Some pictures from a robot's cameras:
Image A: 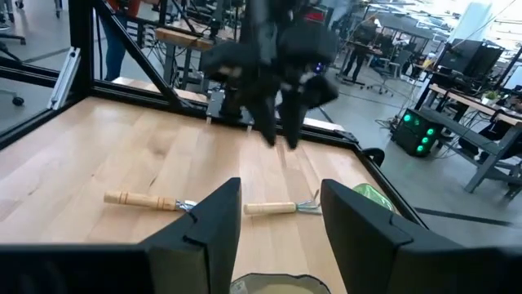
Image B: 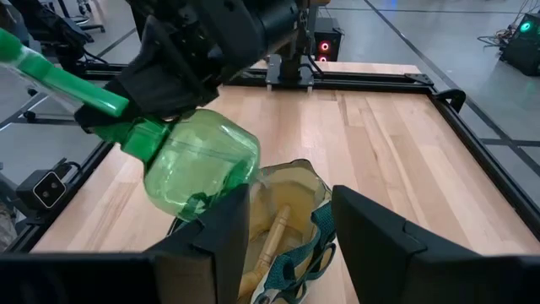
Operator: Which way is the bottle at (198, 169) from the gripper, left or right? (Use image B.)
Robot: left
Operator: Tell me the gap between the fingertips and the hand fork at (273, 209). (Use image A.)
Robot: 32.5 centimetres
